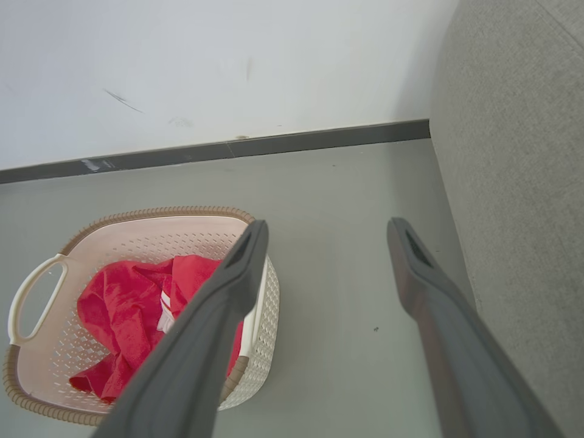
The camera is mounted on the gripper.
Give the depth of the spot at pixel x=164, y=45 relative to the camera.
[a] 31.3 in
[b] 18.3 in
b
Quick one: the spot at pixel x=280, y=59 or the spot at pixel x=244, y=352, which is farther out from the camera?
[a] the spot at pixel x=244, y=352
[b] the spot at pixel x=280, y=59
b
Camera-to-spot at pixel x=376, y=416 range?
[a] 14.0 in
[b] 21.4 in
a
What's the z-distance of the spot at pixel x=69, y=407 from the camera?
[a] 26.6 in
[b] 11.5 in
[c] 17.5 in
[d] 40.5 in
b
